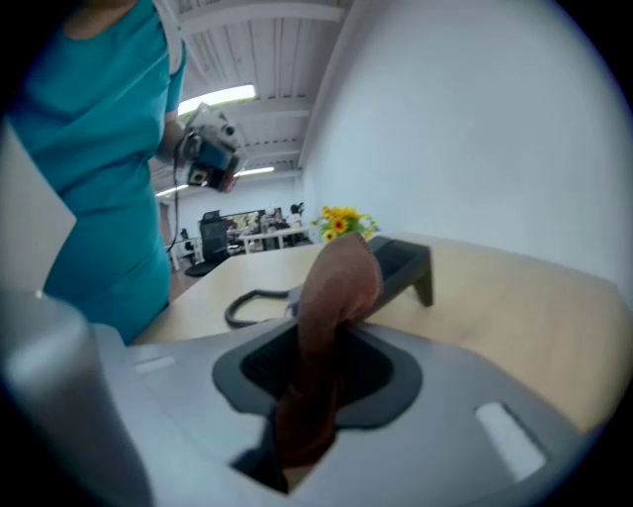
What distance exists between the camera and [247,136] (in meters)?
2.817

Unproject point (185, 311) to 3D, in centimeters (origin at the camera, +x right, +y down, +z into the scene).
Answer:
(-27.4, 13.1, 23.8)

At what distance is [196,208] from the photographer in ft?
11.922

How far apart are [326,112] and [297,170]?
107.41 inches

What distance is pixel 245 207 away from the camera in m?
4.099

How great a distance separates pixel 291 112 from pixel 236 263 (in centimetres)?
263.5

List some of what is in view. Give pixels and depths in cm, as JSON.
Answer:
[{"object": "phone", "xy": [400, 260], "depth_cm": 16.6}, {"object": "cloth", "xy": [334, 298], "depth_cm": 9.2}]

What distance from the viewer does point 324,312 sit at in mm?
89

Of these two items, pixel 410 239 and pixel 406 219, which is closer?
pixel 410 239

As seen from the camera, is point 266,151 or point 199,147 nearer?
point 199,147

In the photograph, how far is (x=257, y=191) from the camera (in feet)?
13.498

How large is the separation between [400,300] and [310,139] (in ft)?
11.408

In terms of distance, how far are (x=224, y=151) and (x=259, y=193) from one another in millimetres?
4539

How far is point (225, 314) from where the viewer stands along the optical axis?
0.214 m

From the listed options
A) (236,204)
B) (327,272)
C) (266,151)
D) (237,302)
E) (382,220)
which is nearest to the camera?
(327,272)

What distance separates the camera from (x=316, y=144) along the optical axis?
234.3 cm

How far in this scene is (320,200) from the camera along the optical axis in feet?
8.731

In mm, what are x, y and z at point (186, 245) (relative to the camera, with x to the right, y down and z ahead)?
(-3611, -107, 3363)
